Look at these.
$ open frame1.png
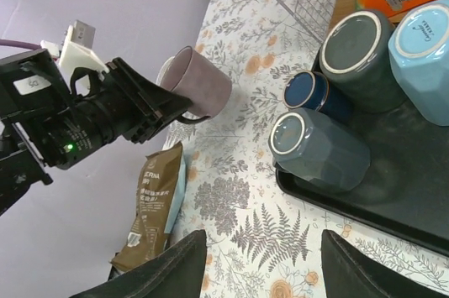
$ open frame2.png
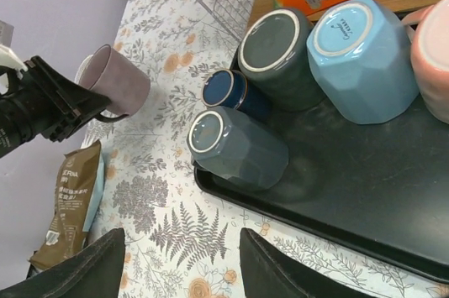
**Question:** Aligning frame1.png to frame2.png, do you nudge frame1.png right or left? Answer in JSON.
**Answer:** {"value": "left"}

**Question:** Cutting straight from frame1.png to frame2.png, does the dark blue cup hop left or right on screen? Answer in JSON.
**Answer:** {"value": "left"}

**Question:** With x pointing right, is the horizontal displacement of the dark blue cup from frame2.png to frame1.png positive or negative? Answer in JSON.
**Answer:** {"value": "positive"}

